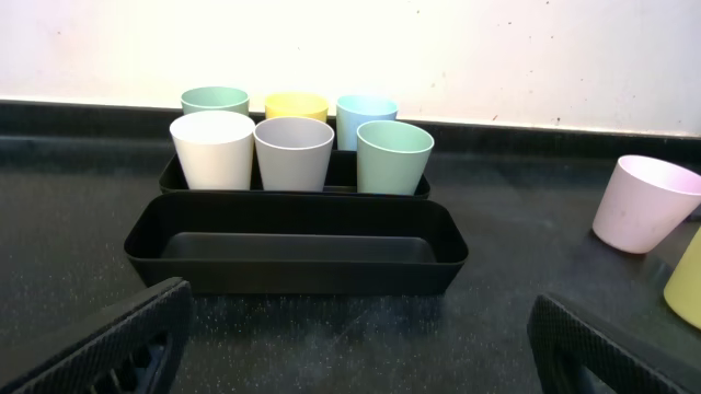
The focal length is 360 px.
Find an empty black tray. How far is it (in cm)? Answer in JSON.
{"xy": [292, 246], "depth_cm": 34.1}
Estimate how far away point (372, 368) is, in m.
0.246
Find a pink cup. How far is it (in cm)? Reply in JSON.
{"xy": [646, 201], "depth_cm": 34.7}
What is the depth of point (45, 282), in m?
0.280
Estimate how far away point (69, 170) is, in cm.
41.9
